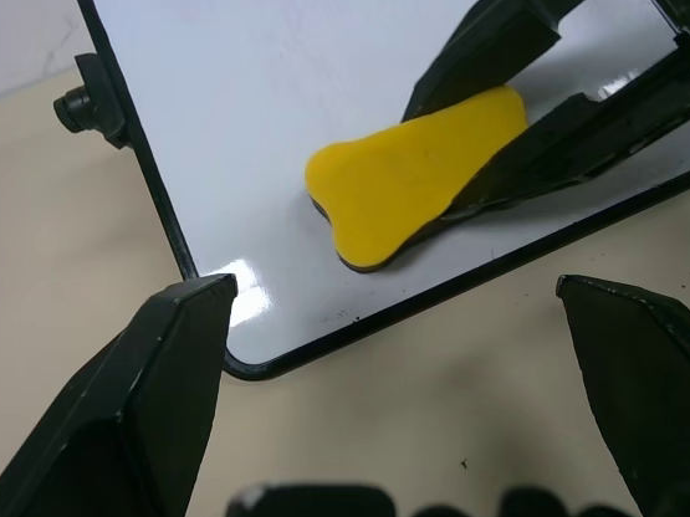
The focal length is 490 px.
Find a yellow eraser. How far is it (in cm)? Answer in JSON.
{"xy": [379, 185], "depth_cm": 13.6}
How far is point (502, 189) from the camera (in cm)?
12.7
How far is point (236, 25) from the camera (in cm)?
17.4
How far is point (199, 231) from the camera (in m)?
0.156
